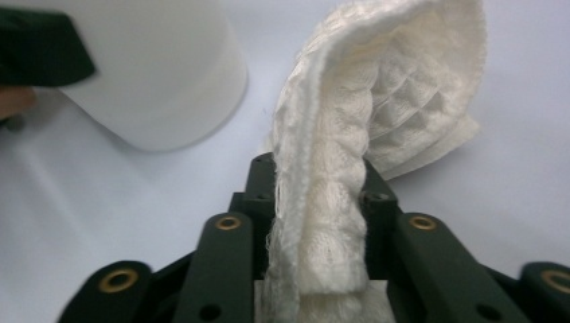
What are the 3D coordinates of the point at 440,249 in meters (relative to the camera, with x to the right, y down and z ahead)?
(0.033, 0.019, 0.062)

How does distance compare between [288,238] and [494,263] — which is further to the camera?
[494,263]

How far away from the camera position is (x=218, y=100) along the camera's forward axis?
0.16 m

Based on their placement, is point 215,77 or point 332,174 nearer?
point 332,174

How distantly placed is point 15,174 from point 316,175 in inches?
8.04

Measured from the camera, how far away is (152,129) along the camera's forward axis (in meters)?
0.15

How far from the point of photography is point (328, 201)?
0.07 metres

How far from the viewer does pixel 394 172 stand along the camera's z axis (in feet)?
0.41

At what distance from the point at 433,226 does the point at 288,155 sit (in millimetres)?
40

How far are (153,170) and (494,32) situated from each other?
0.20 metres

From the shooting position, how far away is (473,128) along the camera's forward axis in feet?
0.41

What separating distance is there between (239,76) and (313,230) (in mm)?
127

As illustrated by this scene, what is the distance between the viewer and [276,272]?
7.2 cm

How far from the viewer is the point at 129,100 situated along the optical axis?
137 millimetres

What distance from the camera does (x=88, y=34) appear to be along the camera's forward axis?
0.351 ft

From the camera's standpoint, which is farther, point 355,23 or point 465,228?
point 465,228

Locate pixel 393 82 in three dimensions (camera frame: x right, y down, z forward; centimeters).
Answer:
(3.8, -2.7, 10.2)

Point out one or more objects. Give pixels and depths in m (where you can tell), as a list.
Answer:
- cloth (377,88)
- cylinder (153,74): 0.131 m
